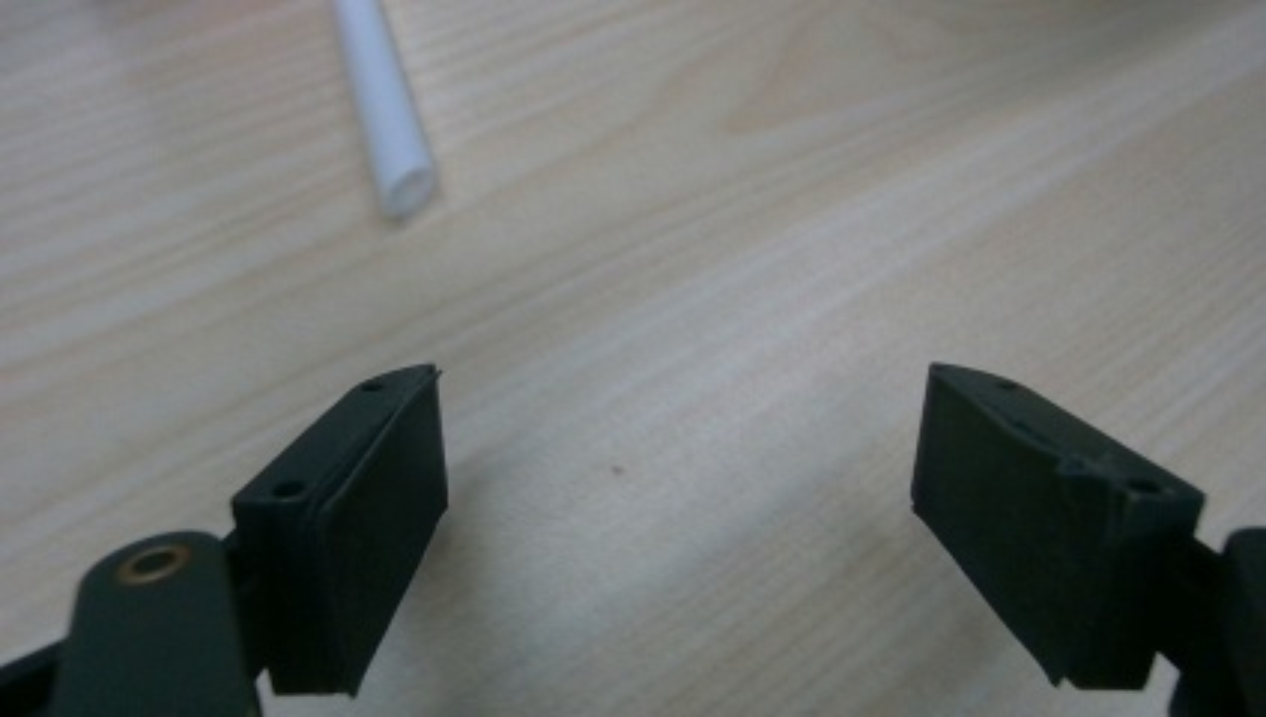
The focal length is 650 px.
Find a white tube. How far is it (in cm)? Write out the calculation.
Position in the image: (401, 162)
Opposite edges: (360, 111), (409, 99)
Span in the image = sqrt((409 - 360)**2 + (111 - 99)**2) = 50 px
Actual span ~ 1.1 cm
Depth = focal length * actual span / span in the image = 650 * 1.1 / 50 = 14.3 cm
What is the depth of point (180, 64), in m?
0.16
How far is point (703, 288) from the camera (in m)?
0.13
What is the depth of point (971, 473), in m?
0.08
